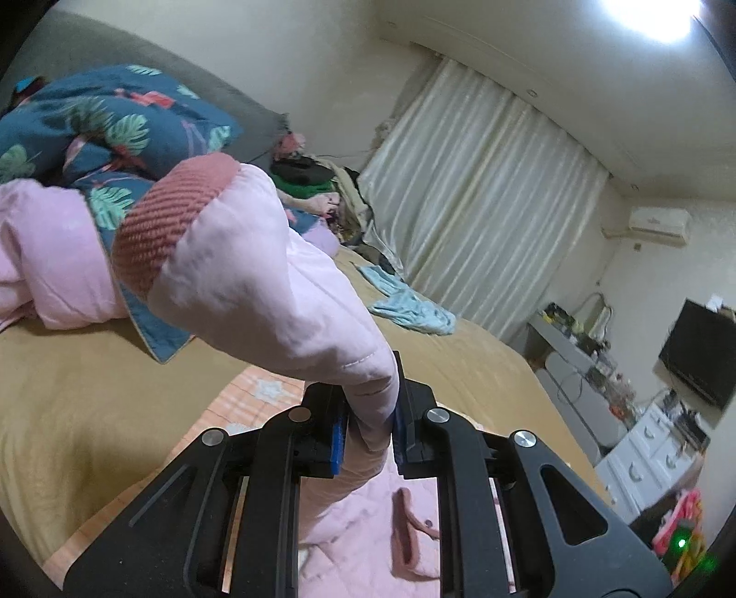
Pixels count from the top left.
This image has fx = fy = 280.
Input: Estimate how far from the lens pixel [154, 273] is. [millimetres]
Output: Around 44 mm.
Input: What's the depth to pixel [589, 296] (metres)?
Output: 2.390 m, roughly.
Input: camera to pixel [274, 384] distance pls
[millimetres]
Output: That's 502 mm.
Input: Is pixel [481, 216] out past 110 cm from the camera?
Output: Yes.
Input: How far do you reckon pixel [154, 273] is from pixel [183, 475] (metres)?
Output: Roughly 0.050 m in a straight line.
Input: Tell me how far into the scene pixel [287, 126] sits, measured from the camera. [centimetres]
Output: Approximately 174.7 cm.
